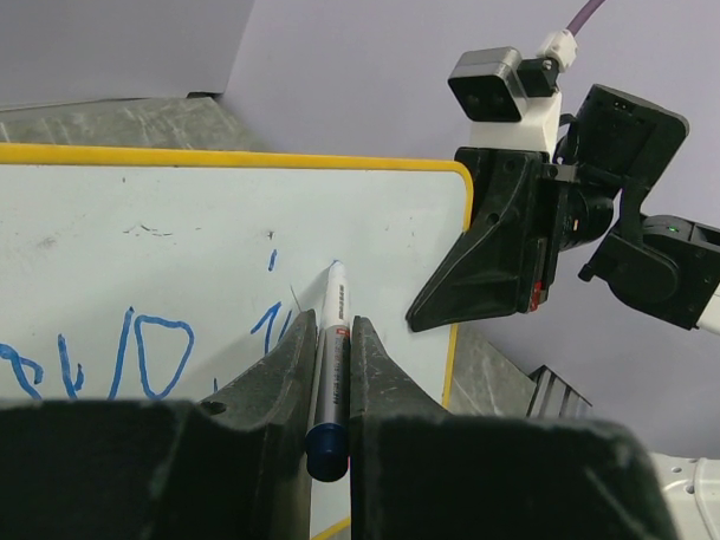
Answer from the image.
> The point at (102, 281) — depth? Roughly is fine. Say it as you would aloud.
six inches
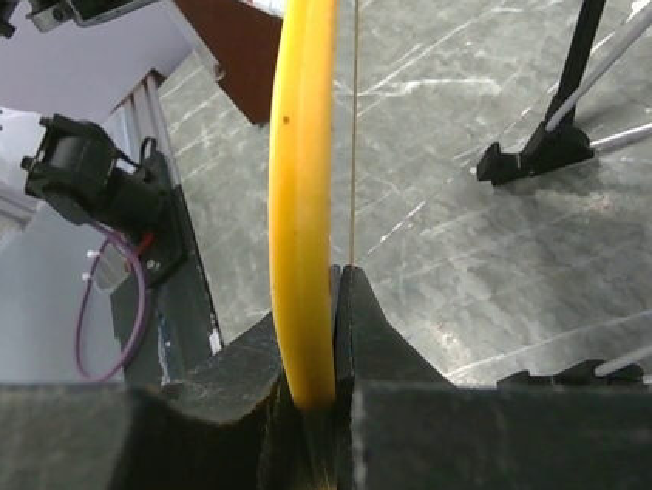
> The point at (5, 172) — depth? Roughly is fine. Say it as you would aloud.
twenty-three inches
